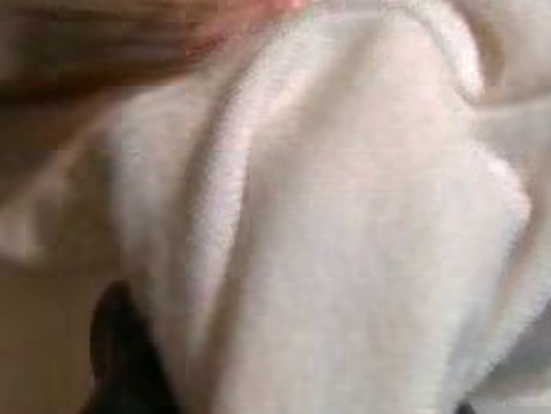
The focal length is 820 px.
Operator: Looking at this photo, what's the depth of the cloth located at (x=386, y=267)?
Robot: 62 mm
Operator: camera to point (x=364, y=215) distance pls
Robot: 63 mm
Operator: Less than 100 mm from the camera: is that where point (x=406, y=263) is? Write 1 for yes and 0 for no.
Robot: 1
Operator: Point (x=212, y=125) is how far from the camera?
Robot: 73 mm
